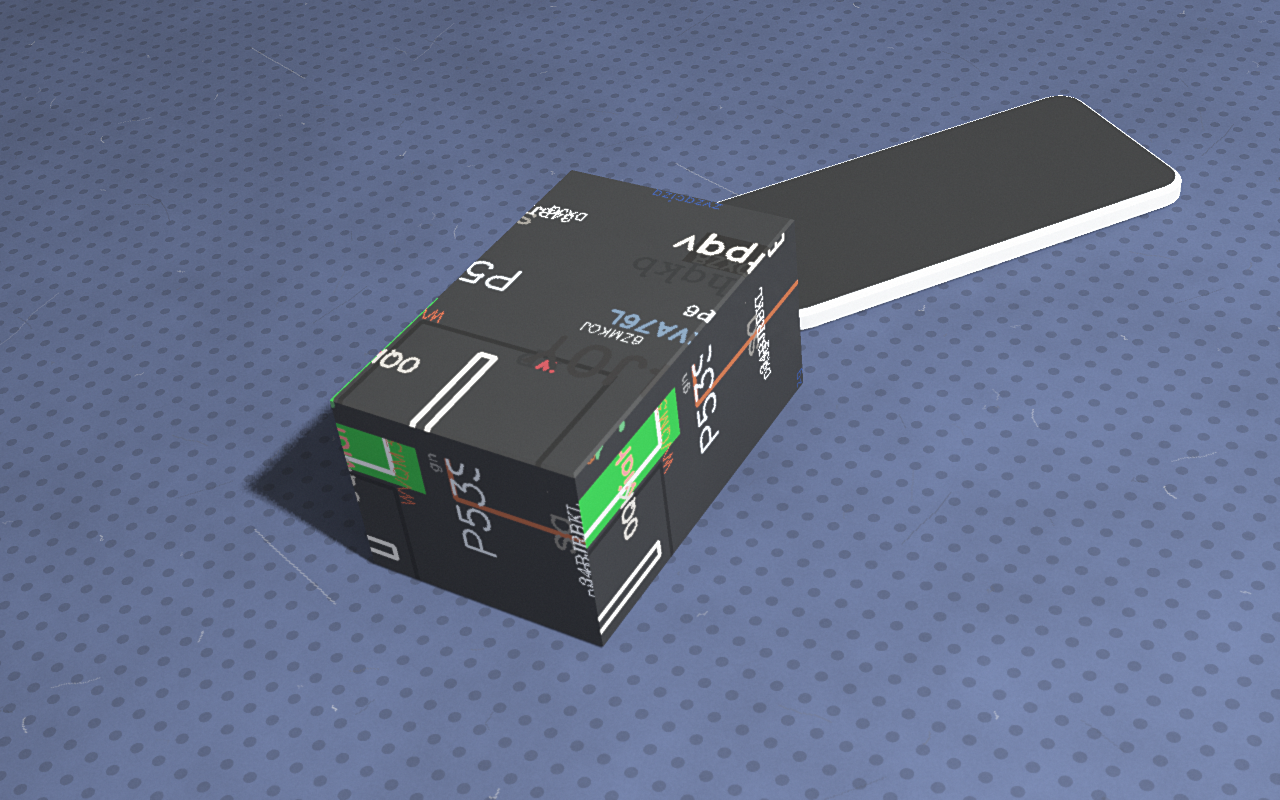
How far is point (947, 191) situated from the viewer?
58.7 cm

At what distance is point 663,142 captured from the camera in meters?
0.65

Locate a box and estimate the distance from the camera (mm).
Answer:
(576,400), 434 mm

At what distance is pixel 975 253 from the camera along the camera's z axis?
55.8cm

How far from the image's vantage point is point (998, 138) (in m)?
0.61

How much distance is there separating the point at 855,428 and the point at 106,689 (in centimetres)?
22.3

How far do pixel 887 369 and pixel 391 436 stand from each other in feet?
0.54

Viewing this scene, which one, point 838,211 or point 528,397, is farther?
point 838,211

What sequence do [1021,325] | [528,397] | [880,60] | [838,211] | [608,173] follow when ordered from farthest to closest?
[880,60]
[608,173]
[838,211]
[1021,325]
[528,397]

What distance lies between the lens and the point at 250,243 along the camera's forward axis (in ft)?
2.04

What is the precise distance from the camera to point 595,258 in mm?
483

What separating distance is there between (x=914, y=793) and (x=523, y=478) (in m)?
0.12

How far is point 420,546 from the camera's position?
466 mm

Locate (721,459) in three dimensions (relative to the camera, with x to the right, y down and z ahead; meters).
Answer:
(0.023, 0.017, 0.486)

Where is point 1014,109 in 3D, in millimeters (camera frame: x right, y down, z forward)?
(136, -106, 624)

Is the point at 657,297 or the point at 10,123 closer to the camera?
the point at 657,297

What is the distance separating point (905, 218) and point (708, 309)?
0.467 ft

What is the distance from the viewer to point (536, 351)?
0.45 meters
